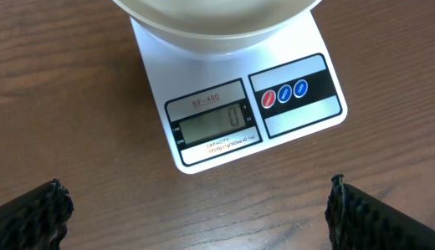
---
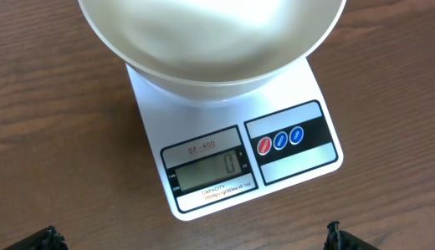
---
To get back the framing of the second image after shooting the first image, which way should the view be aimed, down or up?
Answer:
up
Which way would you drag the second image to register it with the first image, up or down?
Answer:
up
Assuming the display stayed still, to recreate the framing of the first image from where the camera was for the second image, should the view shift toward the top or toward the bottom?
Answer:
toward the bottom
